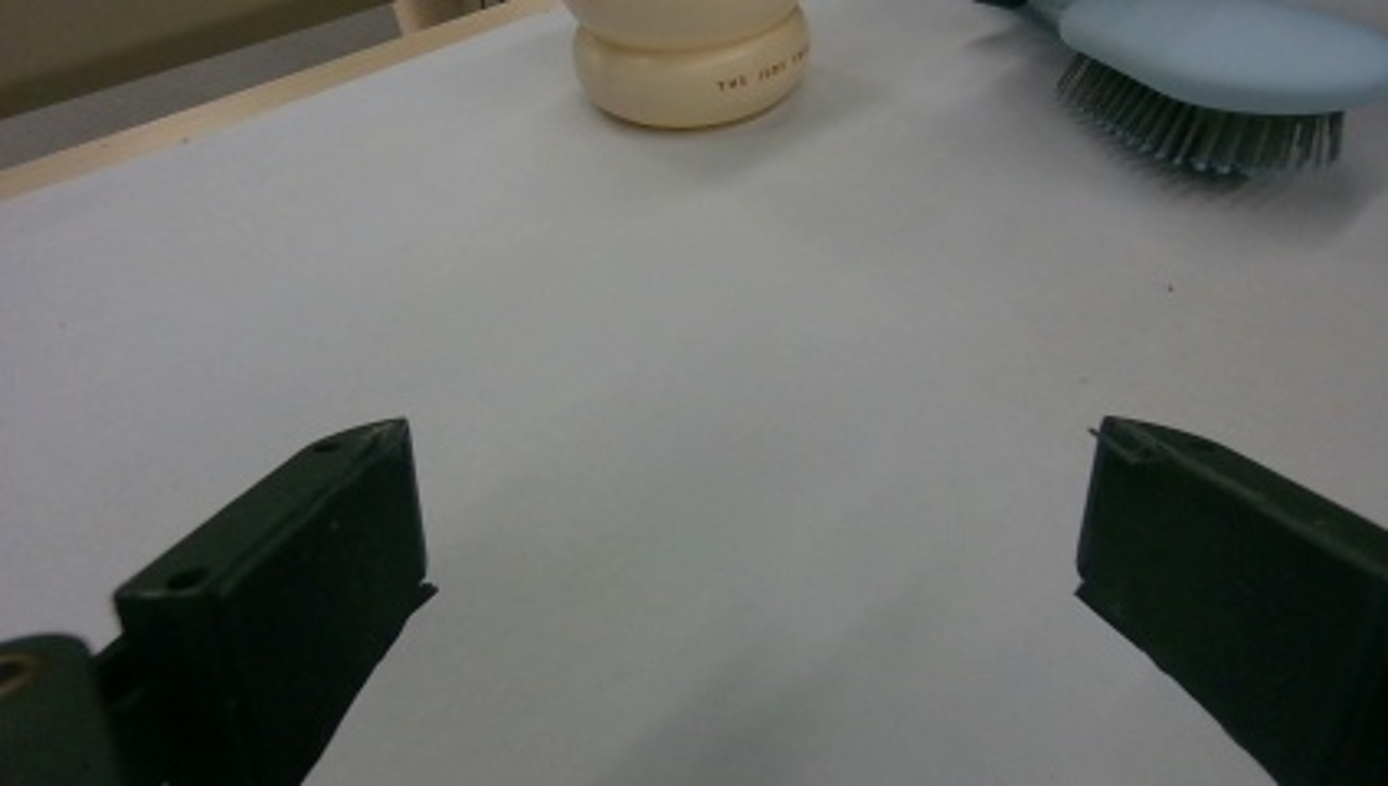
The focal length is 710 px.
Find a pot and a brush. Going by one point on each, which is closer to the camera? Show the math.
Pot: pixel (692, 57), depth ≈ 27.4 cm
Brush: pixel (1222, 67), depth ≈ 23.7 cm
Comparison: 23.7 < 27.4
Closer to the camera: brush
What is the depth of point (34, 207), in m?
0.301
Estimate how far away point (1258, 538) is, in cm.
6.5
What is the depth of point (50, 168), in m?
0.340
